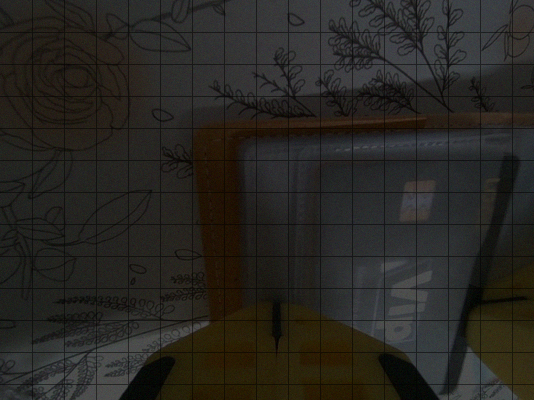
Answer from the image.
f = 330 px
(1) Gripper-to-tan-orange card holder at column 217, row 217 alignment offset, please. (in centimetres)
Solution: 1.5 left, 3.2 up
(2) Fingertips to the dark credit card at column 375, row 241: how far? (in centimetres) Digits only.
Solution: 3.6
